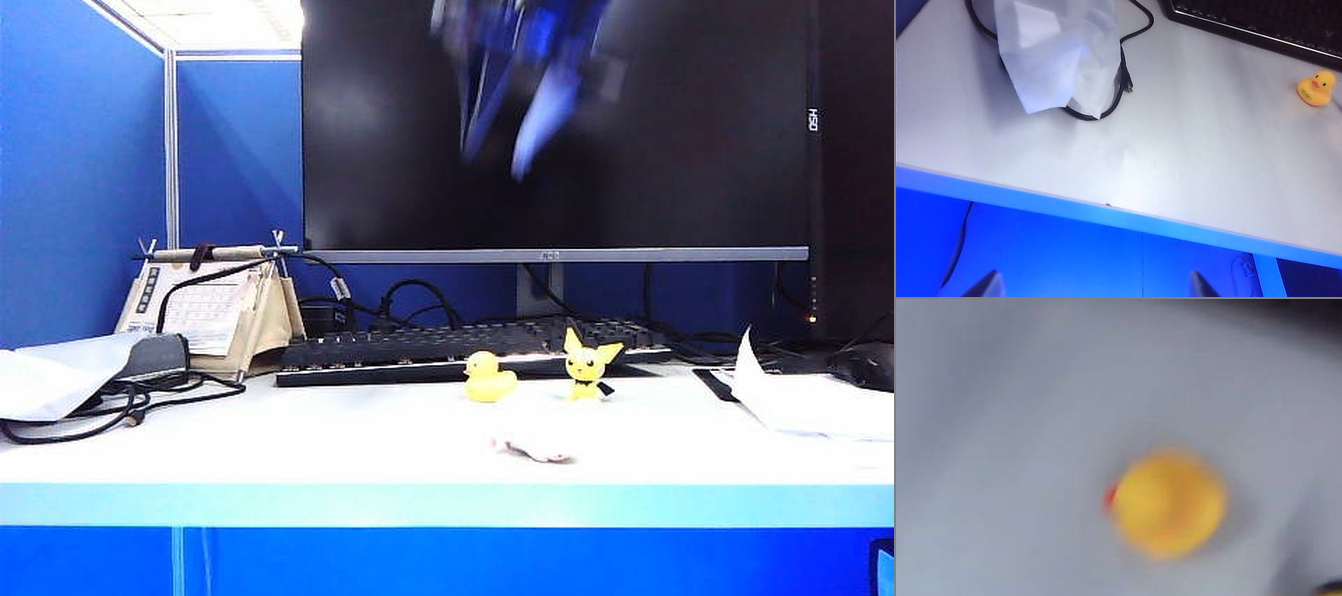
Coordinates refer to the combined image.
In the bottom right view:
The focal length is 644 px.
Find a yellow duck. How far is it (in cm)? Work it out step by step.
Pixel: (1169, 502)
Opposite edges: (1129, 543), (1206, 465)
Apparent size = sqrt((1206 - 1129)^2 + (543 - 465)^2) = 110 px
Physical size: about 5.1 cm
Distance from the camera = focal length * physical size / apparent size = 644 * 5.1 / 110 = 29.9 cm
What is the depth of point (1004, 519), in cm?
32.3
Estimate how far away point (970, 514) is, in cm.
32.5
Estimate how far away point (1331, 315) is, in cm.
28.6
